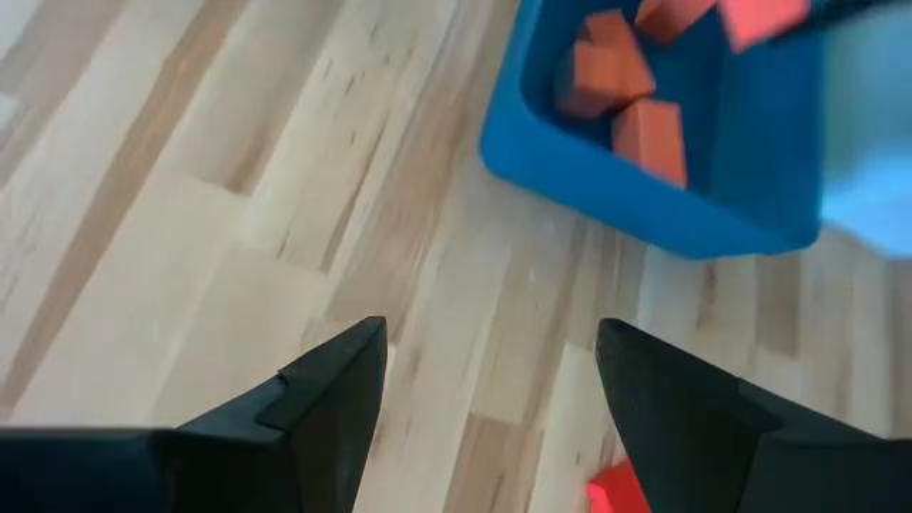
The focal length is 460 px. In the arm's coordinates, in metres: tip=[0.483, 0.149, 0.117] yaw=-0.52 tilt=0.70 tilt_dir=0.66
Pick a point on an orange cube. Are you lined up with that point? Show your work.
Orange cube: pixel (755, 20)
Spot straight below the gripper: (401, 370)
Gap right in the picture ≈ 0.126 m
Gap up in the picture ≈ 0.142 m
Picture right, in the arm's axes = (cos(yaw), sin(yaw)) = (cos(-0.52), sin(-0.52)) = (0.868, -0.497)
Picture up, in the arm's axes = (-sin(yaw), cos(yaw)) = (0.497, 0.868)
Move = gap right · picture right + gap up · picture up = 0.126 · (0.868, -0.497) + 0.142 · (0.497, 0.868) = (0.180, 0.061) m
Target = tip + move = (0.483, 0.149) + (0.180, 0.061) = (0.663, 0.210) m
Length of the move = √(0.180² + 0.061²) = 0.190 m
Lined up (within 0.02 m)? 0.190 ≥ 0.02, so no
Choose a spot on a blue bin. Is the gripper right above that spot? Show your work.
Blue bin: pixel (745, 156)
Spot straight below the gripper: (401, 370)
Gap right in the picture ≈ 0.221 m
Gap up in the picture ≈ 0.140 m
Picture right, in the arm's axes = (cos(yaw), sin(yaw)) = (cos(-0.52), sin(-0.52)) = (0.868, -0.497)
Picture up, in the arm's axes = (-sin(yaw), cos(yaw)) = (0.497, 0.868)
Move = gap right · picture right + gap up · picture up = 0.221 · (0.868, -0.497) + 0.140 · (0.497, 0.868) = (0.261, 0.012) m
Target = tip + move = (0.483, 0.149) + (0.261, 0.012) = (0.744, 0.161) m
Length of the move = √(0.261² + 0.012²) = 0.261 m
Lined up (within 0.02 m)? 0.261 ≥ 0.02, so no
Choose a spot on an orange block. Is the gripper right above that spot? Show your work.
Orange block: pixel (647, 136)
Spot straight below the gripper: (401, 370)
Gap right in the picture ≈ 0.136 m
Gap up in the picture ≈ 0.135 m
Picture right, in the arm's axes = (cos(yaw), sin(yaw)) = (cos(-0.52), sin(-0.52)) = (0.868, -0.497)
Picture up, in the arm's axes = (-sin(yaw), cos(yaw)) = (0.497, 0.868)
Move = gap right · picture right + gap up · picture up = 0.136 · (0.868, -0.497) + 0.135 · (0.497, 0.868) = (0.185, 0.050) m
Target = tip + move = (0.483, 0.149) + (0.185, 0.050) = (0.668, 0.199) m
Length of the move = √(0.185² + 0.050²) = 0.192 m
Lined up (within 0.02 m)? 0.192 ≥ 0.02, so no
